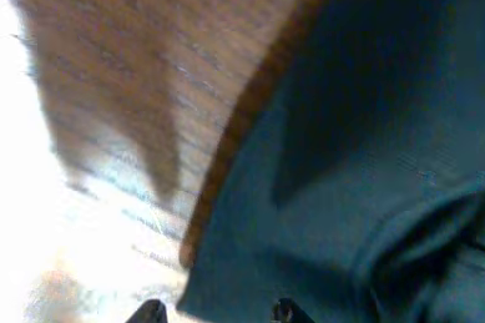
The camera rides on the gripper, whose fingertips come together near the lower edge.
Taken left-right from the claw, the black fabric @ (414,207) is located 6.1 cm to the right.
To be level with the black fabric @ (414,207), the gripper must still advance 3.8 cm.
